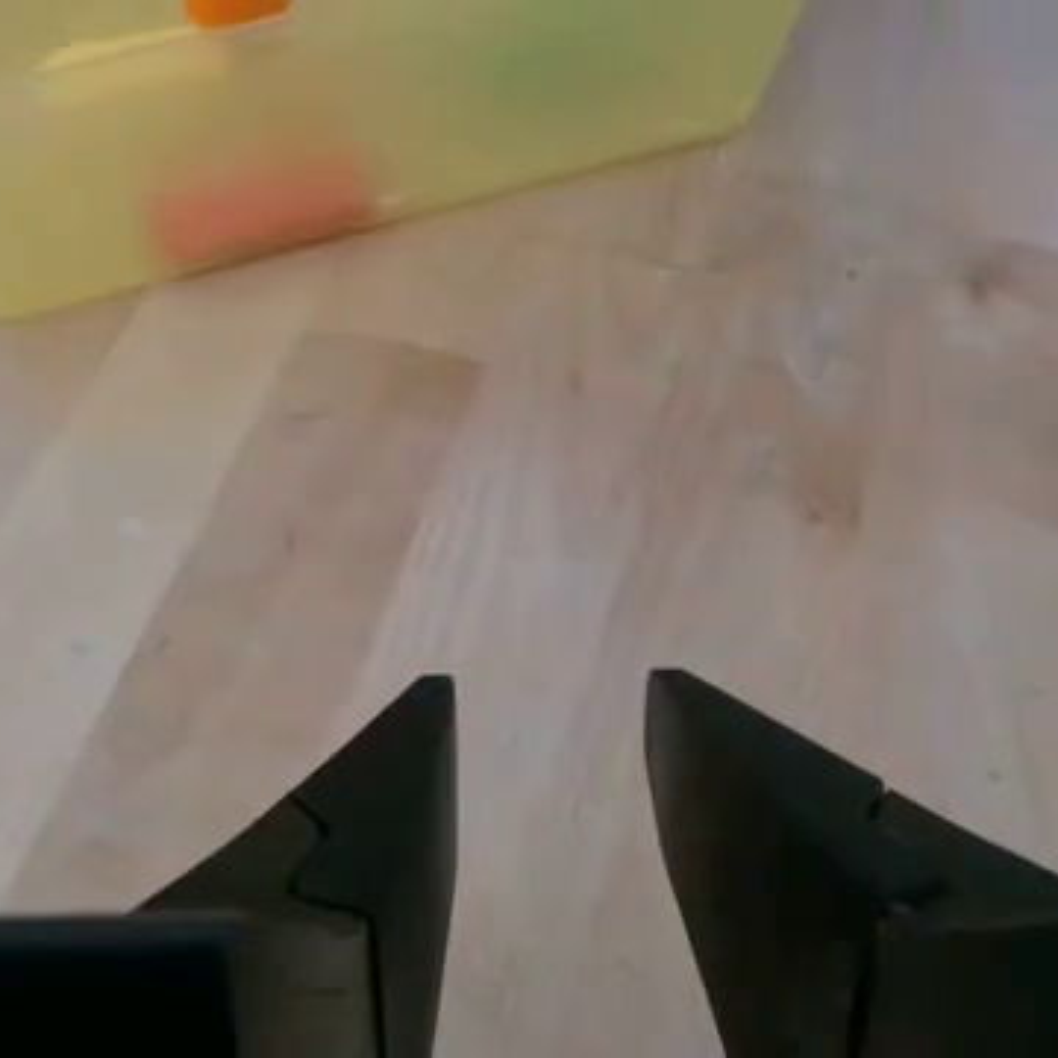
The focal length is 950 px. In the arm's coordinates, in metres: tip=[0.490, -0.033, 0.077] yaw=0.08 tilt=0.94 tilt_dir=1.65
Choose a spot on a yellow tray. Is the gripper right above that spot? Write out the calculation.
Yellow tray: pixel (268, 177)
Going straight down, the gripper lands at: (511, 884)
Gap right in the picture: about -0.059 m
Gap up in the picture: about 0.170 m
Picture right, in the arm's axes = (cos(yaw), sin(yaw)) = (cos(0.08), sin(0.08)) = (0.997, 0.080)
Picture up, in the arm's axes = (-sin(yaw), cos(yaw)) = (-0.080, 0.997)
Move = gap right * picture right + gap up * picture up = -0.059 * (0.997, 0.080) + 0.170 * (-0.080, 0.997) = (-0.072, 0.165) m
Goal = tip + move = (0.490, -0.033) + (-0.072, 0.165) = (0.418, 0.132) m
Length of the move = sqrt((-0.072)^2 + 0.165^2) = 0.180 m
Lined up (within 0.02 m)? 0.180 >= 0.02, so no
